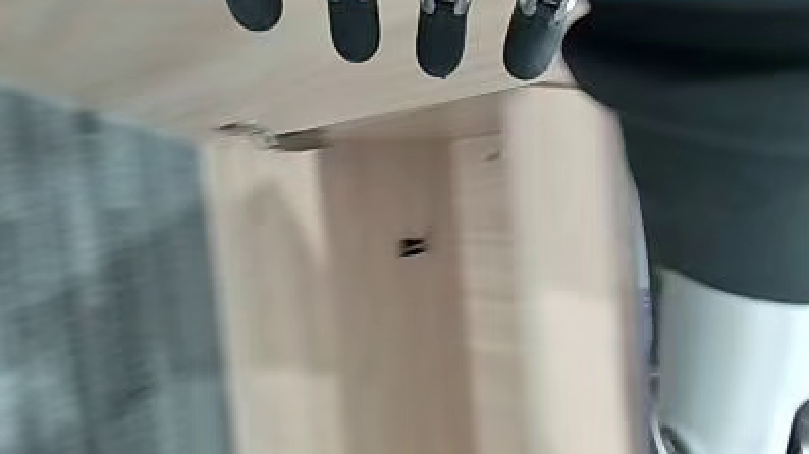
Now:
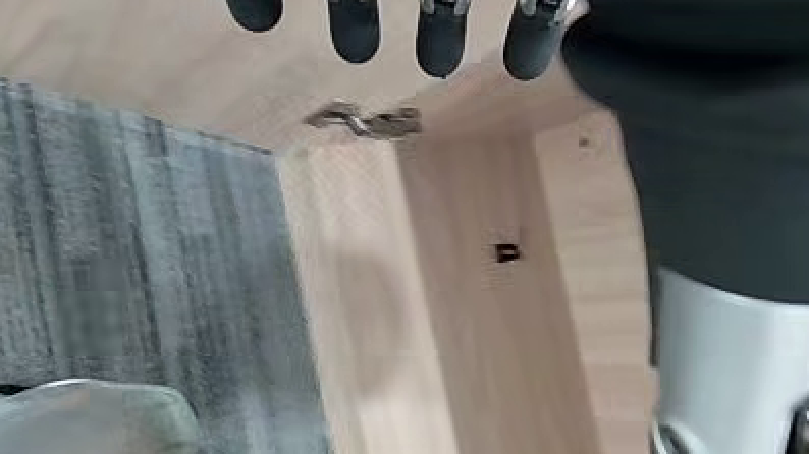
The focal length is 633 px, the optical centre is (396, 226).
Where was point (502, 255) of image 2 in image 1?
[407, 249]
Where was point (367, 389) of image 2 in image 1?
[268, 356]
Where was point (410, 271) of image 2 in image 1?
[317, 258]
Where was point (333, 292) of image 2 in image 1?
[241, 272]
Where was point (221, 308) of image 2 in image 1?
[137, 274]
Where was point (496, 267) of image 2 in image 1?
[400, 259]
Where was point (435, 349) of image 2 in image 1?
[331, 327]
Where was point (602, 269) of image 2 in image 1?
[496, 270]
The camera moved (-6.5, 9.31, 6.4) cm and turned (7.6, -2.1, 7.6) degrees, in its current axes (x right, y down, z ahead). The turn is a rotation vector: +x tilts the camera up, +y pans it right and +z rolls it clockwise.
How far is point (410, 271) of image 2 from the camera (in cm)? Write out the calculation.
Same point in image 1: (317, 258)
Lens distortion: small
With the camera's turn undone = (317, 258) rotated by (-7.6, 2.1, -7.6) degrees = (350, 352)
Disparity in y = 352 - 271 = 81 px
Pixels from centre = 352 - 226 = 126 px
Depth = (focal length · move down - pixels from centre · move ahead) / disparity = (633 · 9.31 - 126 · 6.4) / 81 = (5893.23 - 806.4) / 81 = 5086.83 / 81 = 62.8 cm
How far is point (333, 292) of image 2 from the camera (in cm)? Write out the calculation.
Same point in image 1: (241, 272)
Lens distortion: small
With the camera's turn undone = (241, 272) rotated by (-7.6, 2.1, -7.6) degrees = (276, 376)
Disparity in y = 376 - 292 = 84 px
Pixels from centre = 376 - 226 = 150 px
Depth = (focal length · move down - pixels from centre · move ahead) / disparity = (633 · 9.31 - 150 · 6.4) / 84 = (5893.23 - 960) / 84 = 4933.23 / 84 = 58.7 cm
